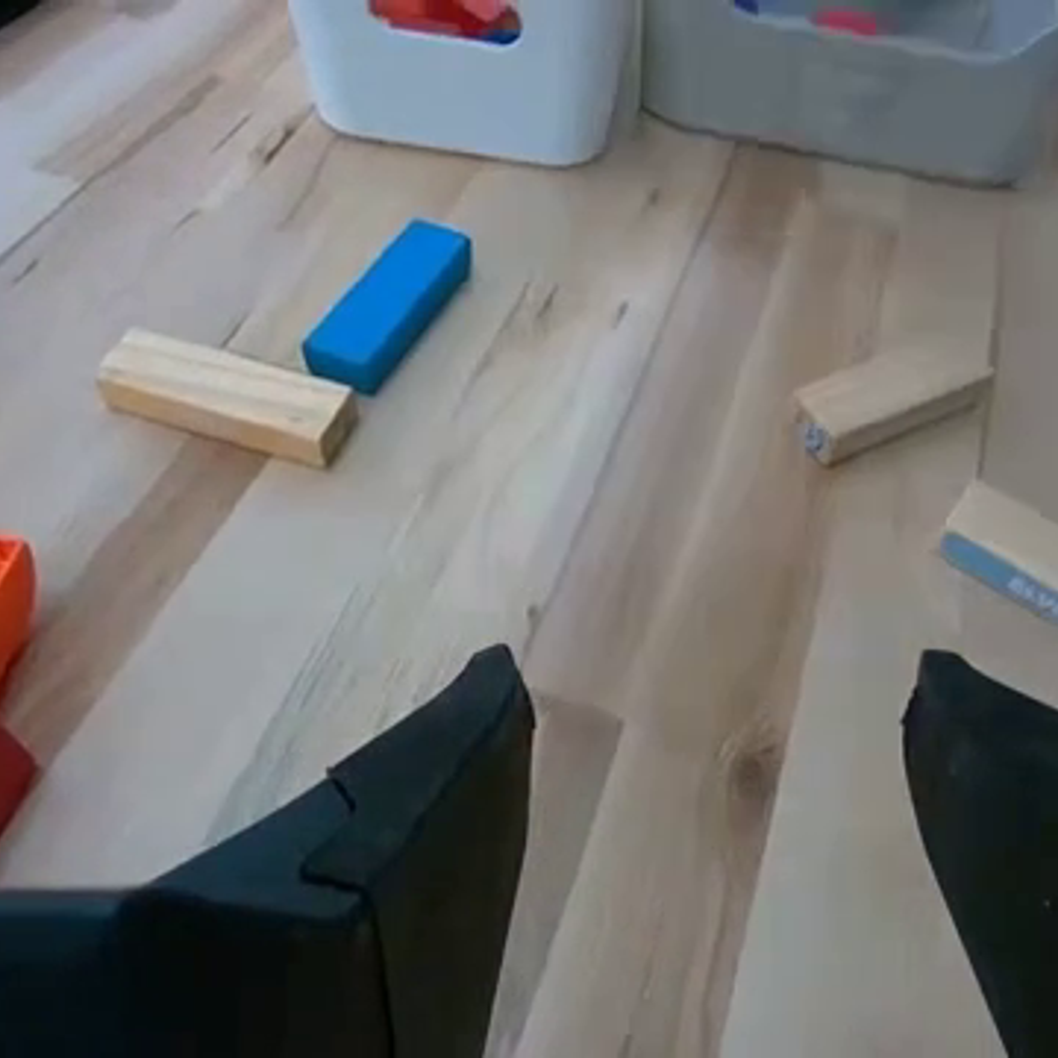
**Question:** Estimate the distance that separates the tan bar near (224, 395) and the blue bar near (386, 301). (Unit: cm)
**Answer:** 6.4 cm.

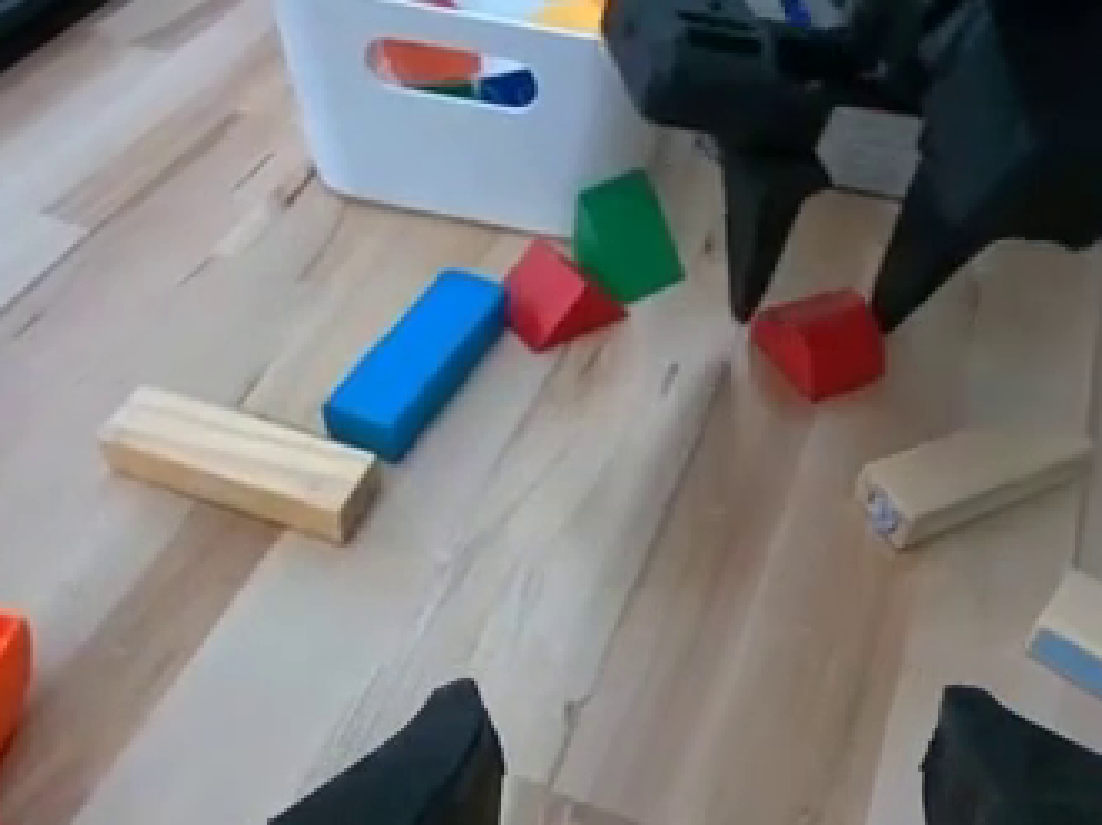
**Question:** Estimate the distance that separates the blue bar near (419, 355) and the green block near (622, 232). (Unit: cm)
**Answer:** 9.3 cm.

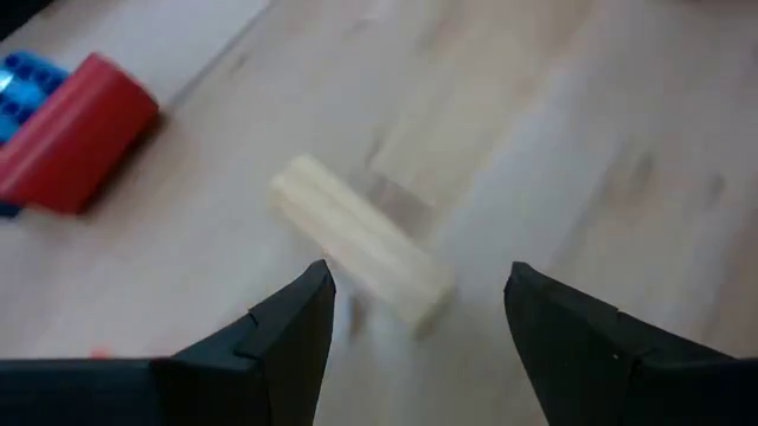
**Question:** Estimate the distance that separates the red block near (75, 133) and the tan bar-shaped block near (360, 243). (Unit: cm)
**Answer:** 11.0 cm.

